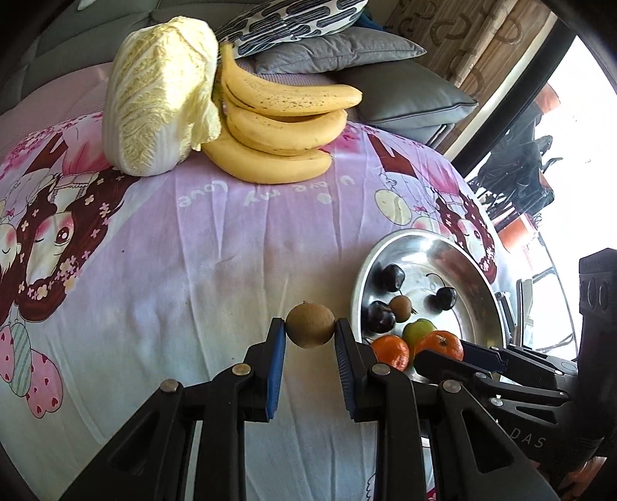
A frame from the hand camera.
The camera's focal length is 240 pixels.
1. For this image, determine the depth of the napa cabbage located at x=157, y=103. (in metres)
Around 0.12 metres.
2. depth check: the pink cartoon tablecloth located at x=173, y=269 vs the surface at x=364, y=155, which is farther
I'd go with the surface at x=364, y=155.
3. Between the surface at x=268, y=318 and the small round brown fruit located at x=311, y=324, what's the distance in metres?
It's about 0.08 metres.
